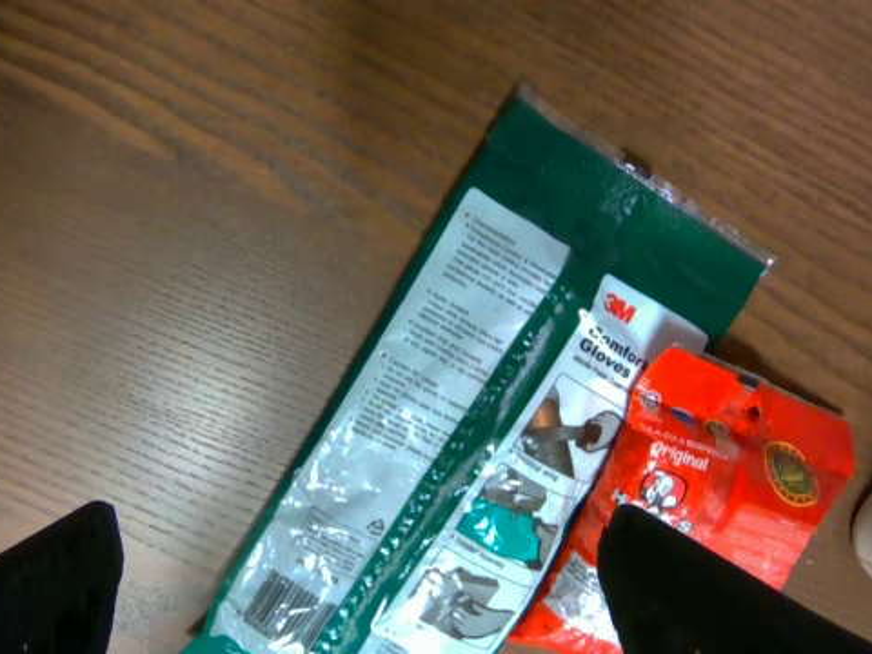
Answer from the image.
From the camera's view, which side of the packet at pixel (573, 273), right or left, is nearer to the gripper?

left

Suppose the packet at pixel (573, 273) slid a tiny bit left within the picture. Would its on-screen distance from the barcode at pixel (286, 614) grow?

no

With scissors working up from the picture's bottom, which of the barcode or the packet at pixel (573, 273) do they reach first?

the barcode

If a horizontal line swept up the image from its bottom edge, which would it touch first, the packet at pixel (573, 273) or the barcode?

the barcode

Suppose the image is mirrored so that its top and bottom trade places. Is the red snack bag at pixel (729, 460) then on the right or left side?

right

